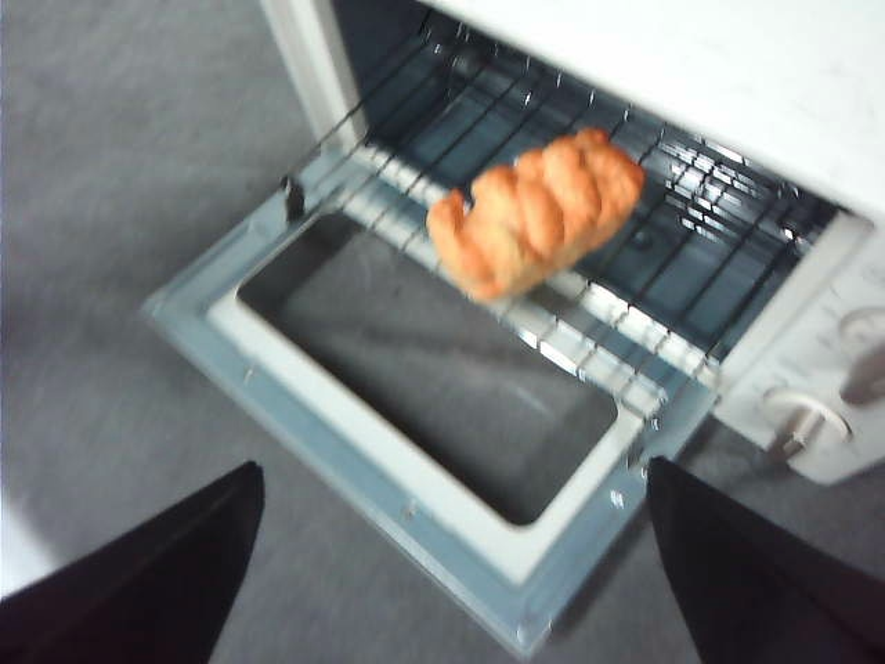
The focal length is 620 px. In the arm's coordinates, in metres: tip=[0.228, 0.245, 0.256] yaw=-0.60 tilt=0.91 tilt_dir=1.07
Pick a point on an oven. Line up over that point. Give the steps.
Oven: at (490, 432)
Going straight down, the gripper lands at: (505, 610)
Gap right in the image ~ -0.007 m
Gap up in the image ~ 0.098 m
Image right, in the arm's axes = (cos(yaw), sin(yaw)) = (cos(-0.60), sin(-0.60)) = (0.825, -0.565)
Image up, in the arm's axes = (-sin(yaw), cos(yaw)) = (0.565, 0.825)
Move = gap right * image right + gap up * image up = -0.007 * (0.825, -0.565) + 0.098 * (0.565, 0.825) = (0.050, 0.085) m
Goal = tip + move = (0.228, 0.245) + (0.050, 0.085) = (0.278, 0.330) m
Distance to move = sqrt(0.050**2 + 0.085**2) = 0.099 m
Lined up already (within 0.02 m)? 0.099 >= 0.02, so no
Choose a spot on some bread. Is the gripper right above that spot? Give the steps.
Bread: at (545, 210)
Going straight down, the gripper lands at: (505, 610)
Gap right in the image ~ 0.028 m
Gap up in the image ~ 0.155 m
Image right, in the arm's axes = (cos(yaw), sin(yaw)) = (cos(-0.60), sin(-0.60)) = (0.825, -0.565)
Image up, in the arm's axes = (-sin(yaw), cos(yaw)) = (0.565, 0.825)
Move = gap right * image right + gap up * image up = 0.028 * (0.825, -0.565) + 0.155 * (0.565, 0.825) = (0.111, 0.112) m
Goal = tip + move = (0.228, 0.245) + (0.111, 0.112) = (0.339, 0.357) m
Distance to move = sqrt(0.111**2 + 0.112**2) = 0.158 m
Lined up (within 0.02 m)? 0.158 >= 0.02, so no
